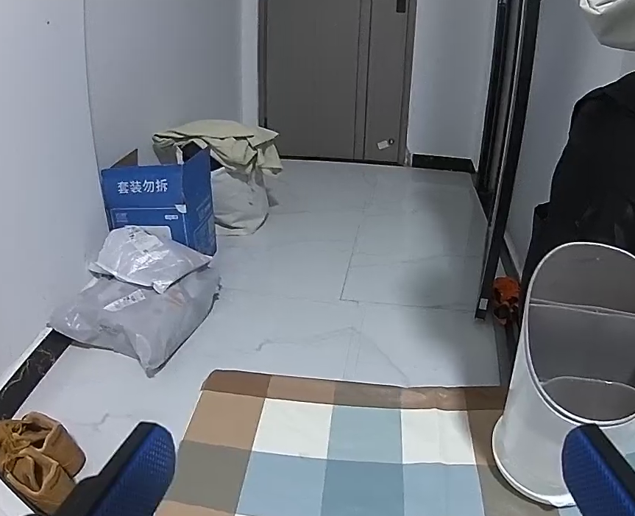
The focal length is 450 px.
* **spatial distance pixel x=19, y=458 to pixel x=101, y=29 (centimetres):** 111.1
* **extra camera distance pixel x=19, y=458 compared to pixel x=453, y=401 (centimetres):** 26.0
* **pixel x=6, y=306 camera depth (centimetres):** 85.6
